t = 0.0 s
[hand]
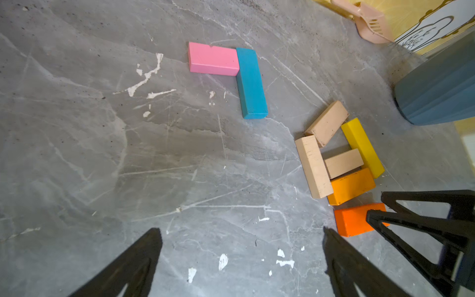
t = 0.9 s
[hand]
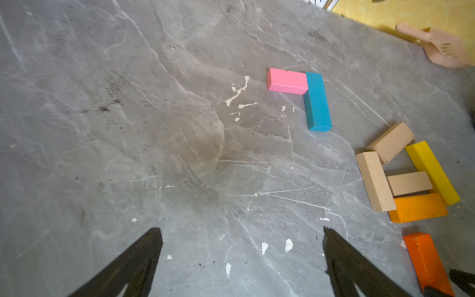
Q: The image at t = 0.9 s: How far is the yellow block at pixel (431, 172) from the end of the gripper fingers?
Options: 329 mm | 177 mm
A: 329 mm
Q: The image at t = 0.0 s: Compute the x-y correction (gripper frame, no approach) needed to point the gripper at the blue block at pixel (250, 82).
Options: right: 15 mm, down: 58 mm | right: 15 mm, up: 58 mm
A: right: 15 mm, up: 58 mm
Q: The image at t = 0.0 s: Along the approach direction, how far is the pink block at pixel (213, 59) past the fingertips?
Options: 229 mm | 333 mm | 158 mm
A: 158 mm
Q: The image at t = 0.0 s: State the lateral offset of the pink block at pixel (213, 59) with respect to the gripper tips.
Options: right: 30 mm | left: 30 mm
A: left: 30 mm
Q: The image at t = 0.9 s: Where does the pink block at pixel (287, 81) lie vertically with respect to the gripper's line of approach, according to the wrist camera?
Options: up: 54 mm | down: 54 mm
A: up: 54 mm
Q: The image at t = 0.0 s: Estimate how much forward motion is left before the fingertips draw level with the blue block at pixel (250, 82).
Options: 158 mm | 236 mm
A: 158 mm
